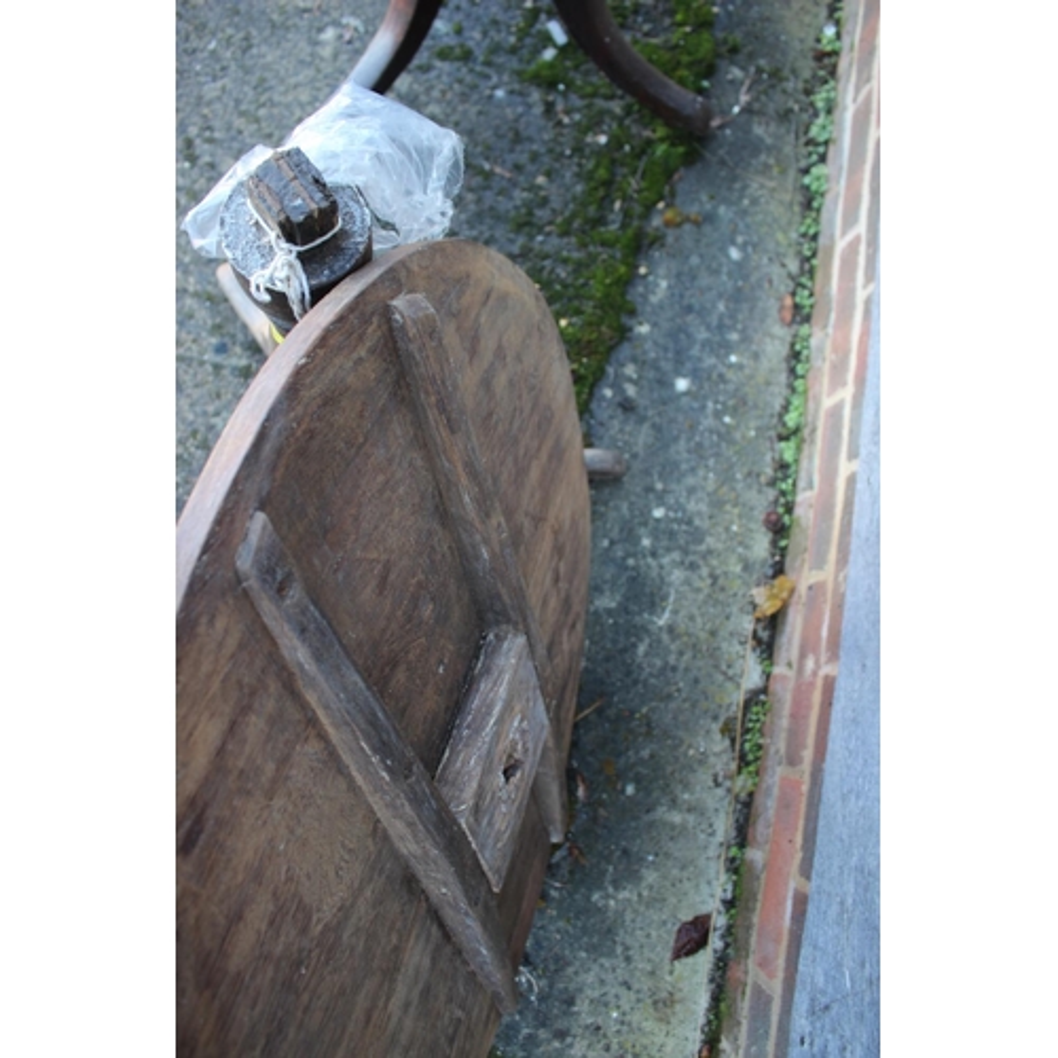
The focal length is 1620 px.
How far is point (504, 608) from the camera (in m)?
1.18
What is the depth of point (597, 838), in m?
1.58
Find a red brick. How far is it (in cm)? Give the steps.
Position in the image: (815, 779)
Opposite edges: (803, 879), (828, 676)
Size in the image = √((828 - 803)² + (879 - 676)²) = 205 px
True size ≈ 18.0 cm
Distance from the camera = focal length × true size / size in the image = 1620 × 18.0 / 205 = 142.2 cm
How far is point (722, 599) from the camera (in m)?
1.67
